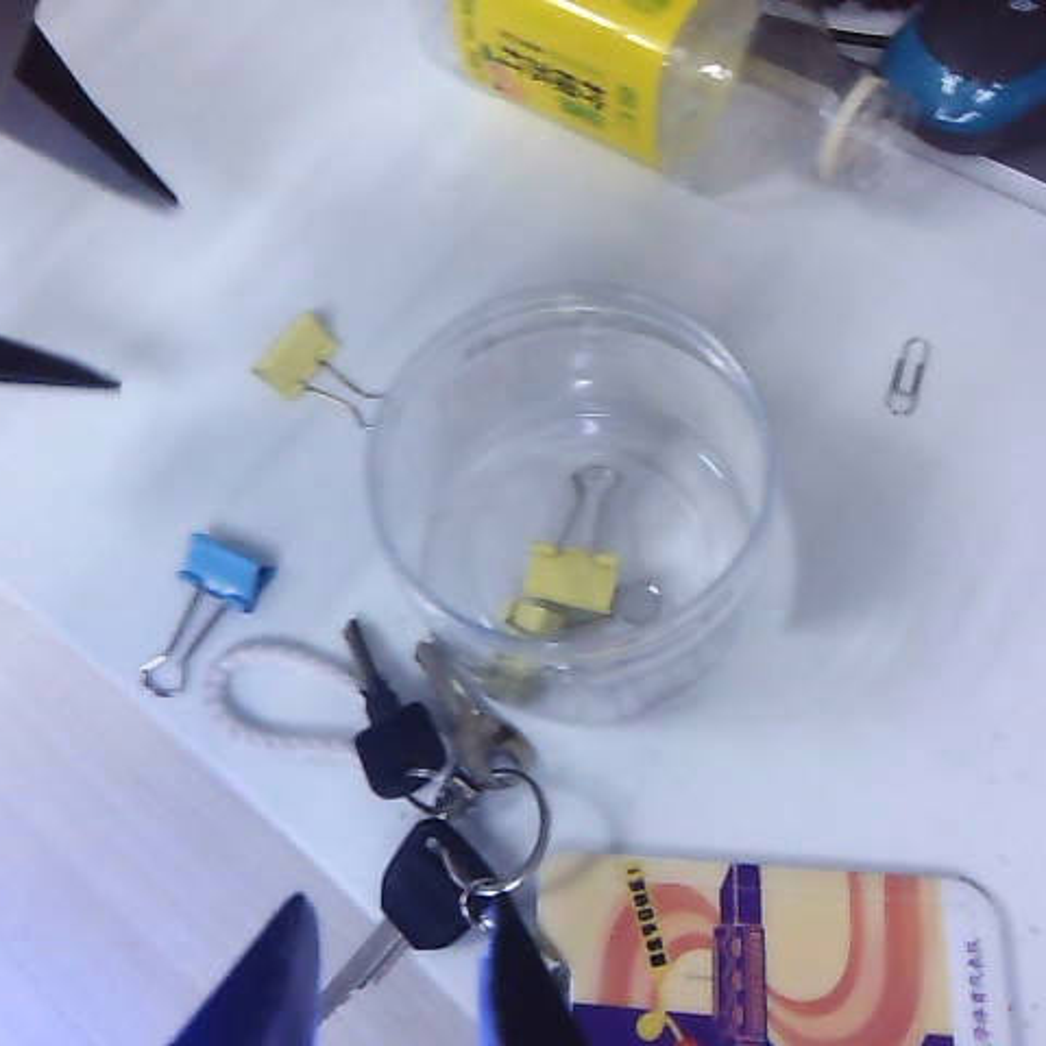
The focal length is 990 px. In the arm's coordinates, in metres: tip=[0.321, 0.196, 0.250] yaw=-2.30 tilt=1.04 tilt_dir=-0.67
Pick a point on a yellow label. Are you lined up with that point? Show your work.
Yellow label: pixel (582, 64)
Spot straight below the gripper: (545, 995)
Error right in the picture ≈ 0.018 m
Error up in the picture ≈ 0.267 m
Picture right, in the arm's axes = (cos(yaw), sin(yaw)) = (cos(-2.30), sin(-2.30)) = (-0.666, -0.746)
Picture up, in the arm's axes = (-sin(yaw), cos(yaw)) = (0.746, -0.666)
Move = error right * picture right + error up * picture up = 0.018 * (-0.666, -0.746) + 0.267 * (0.746, -0.666) = (0.187, -0.191) m
Target = tip + move = (0.321, 0.196) + (0.187, -0.191) = (0.508, 0.005) m
Distance to move = sqrt(0.187^2 + (-0.191)^2) = 0.267 m
Lined up (within 0.02 m)? 0.267 >= 0.02, so no
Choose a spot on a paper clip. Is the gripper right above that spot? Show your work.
Paper clip: pixel (223, 576)
Spot straight below the gripper: (545, 995)
Error right in the picture ≈ -0.096 m
Error up in the picture ≈ 0.112 m
Picture right, in the arm's axes = (cos(yaw), sin(yaw)) = (cos(-2.30), sin(-2.30)) = (-0.666, -0.746)
Picture up, in the arm's axes = (-sin(yaw), cos(yaw)) = (0.746, -0.666)
Move = error right * picture right + error up * picture up = -0.096 * (-0.666, -0.746) + 0.112 * (0.746, -0.666) = (0.147, -0.003) m
Target = tip + move = (0.321, 0.196) + (0.147, -0.003) = (0.468, 0.193) m
Distance to move = sqrt(0.147^2 + (-0.003)^2) = 0.147 m
Lined up (within 0.02 m)? 0.147 >= 0.02, so no
